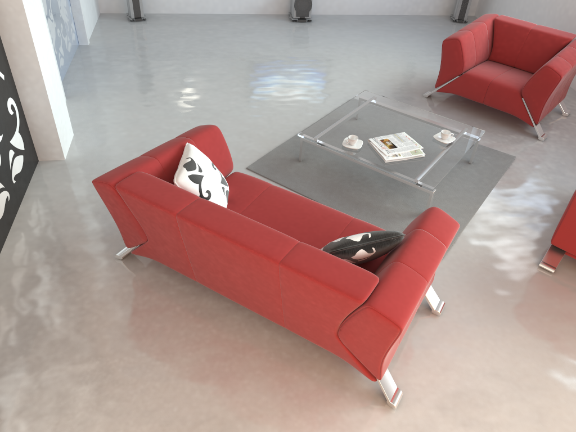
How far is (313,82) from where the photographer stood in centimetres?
545

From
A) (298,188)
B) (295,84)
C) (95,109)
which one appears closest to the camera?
(298,188)

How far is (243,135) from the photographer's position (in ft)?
14.7

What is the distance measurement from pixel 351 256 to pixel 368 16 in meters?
5.93

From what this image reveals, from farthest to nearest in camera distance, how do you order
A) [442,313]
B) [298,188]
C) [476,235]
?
[298,188] > [476,235] > [442,313]

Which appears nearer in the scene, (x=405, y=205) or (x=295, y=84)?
(x=405, y=205)

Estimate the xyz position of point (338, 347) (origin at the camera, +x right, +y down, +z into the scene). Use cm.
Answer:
(25, 65, 244)

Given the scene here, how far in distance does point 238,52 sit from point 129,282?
3.80m

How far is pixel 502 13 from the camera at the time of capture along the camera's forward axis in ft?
22.8

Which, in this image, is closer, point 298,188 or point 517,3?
point 298,188

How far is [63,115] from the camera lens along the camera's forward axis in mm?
4050

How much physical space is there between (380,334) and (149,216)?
1.30 metres

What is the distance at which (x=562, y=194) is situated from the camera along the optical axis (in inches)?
159

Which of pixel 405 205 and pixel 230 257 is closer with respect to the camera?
pixel 230 257

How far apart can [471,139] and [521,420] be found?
2308 millimetres

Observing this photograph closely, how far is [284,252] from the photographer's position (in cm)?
226

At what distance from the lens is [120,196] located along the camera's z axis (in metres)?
2.64

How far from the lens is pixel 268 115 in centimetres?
480

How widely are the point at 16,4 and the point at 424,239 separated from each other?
2985 millimetres

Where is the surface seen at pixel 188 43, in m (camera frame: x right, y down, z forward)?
(-1.23, -2.12, 6.13)

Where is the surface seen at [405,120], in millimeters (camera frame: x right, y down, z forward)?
(1005, -813, 4253)

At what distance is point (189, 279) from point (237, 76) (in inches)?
120

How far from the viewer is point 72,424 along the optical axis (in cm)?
234
